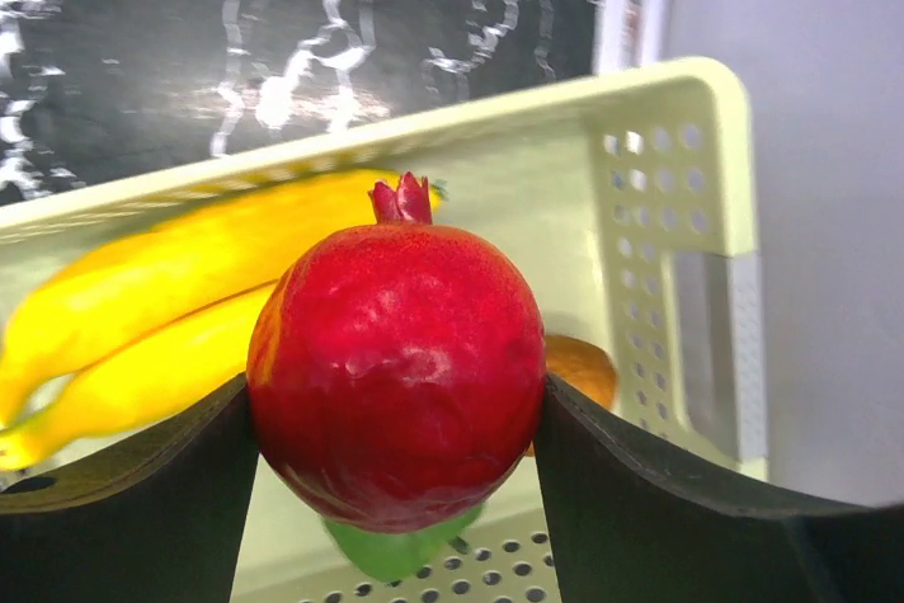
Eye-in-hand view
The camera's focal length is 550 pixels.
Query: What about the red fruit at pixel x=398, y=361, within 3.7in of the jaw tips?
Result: Yep.
